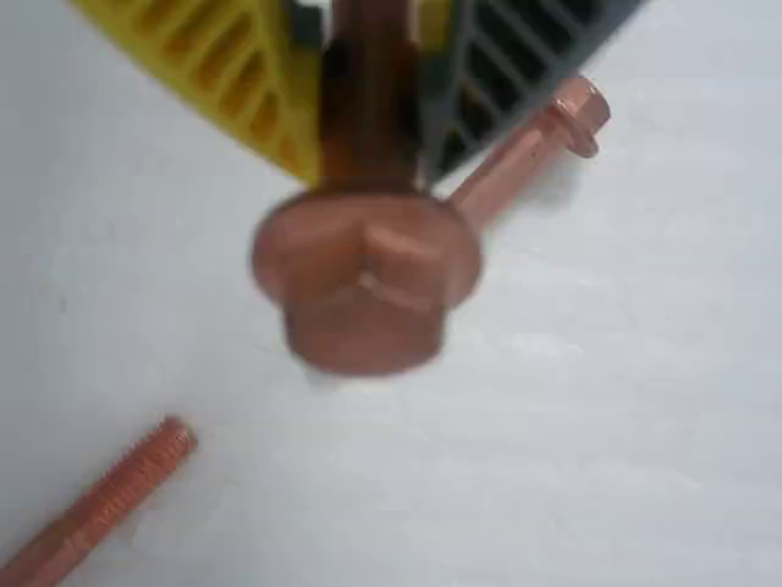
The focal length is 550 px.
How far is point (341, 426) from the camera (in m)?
0.24
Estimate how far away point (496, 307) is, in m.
0.23
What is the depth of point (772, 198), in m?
0.22
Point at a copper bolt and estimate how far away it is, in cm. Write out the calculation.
Pixel: (69, 538)
Opposite edges: (84, 495), (113, 526)
Apparent span = √((113 - 84)² + (526 - 495)²) = 42 px
Real span ≈ 1.9 cm
Distance from the camera = focal length · real span / apparent span = 550 · 1.9 / 42 = 24.9 cm
